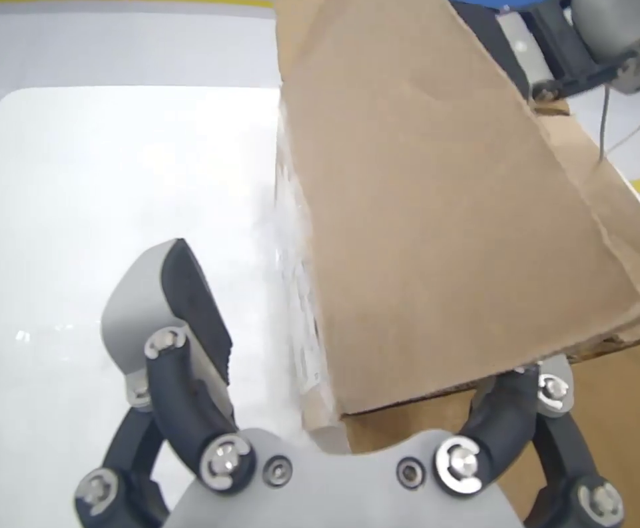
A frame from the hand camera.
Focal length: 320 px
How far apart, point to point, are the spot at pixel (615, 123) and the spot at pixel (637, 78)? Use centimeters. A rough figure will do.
About 277 centimeters
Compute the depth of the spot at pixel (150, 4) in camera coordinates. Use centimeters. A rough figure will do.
About 166 centimeters
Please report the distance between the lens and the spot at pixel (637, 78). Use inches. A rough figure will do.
About 5 inches
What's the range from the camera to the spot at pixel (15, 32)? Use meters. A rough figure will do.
About 1.39 meters
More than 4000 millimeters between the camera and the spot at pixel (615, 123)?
No
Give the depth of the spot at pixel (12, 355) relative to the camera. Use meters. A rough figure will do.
About 0.27 meters
